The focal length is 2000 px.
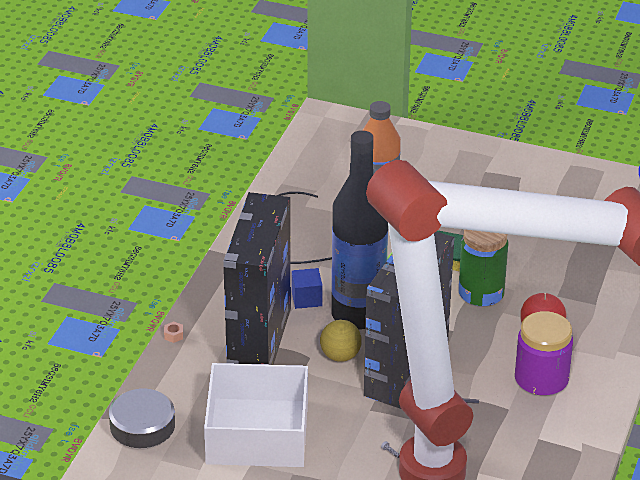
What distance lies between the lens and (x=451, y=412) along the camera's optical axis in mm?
2456

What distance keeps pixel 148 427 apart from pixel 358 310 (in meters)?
0.360

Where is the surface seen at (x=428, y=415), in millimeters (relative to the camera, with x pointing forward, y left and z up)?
(2457, -133, -215)

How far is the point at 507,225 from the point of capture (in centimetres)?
226.2

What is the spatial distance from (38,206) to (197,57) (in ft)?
2.215

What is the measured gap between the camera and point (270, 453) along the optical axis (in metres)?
2.560

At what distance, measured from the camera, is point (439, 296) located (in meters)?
2.345

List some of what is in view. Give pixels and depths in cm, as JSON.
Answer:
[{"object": "jar", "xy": [483, 267], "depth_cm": 277.1}, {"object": "ball", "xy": [340, 340], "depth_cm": 269.4}]

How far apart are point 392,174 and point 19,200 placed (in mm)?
2294

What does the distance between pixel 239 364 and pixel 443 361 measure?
336mm

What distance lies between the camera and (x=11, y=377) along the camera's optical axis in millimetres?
3965

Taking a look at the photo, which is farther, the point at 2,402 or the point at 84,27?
the point at 84,27

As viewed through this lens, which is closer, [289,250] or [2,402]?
[289,250]

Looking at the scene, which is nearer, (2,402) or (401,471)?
(401,471)

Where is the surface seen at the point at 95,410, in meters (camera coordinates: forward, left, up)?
(3.892, 0.436, -0.331)

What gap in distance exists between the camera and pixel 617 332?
2781 mm

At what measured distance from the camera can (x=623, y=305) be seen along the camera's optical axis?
282.6 cm

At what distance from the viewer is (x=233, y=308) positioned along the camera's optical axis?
263.2 centimetres
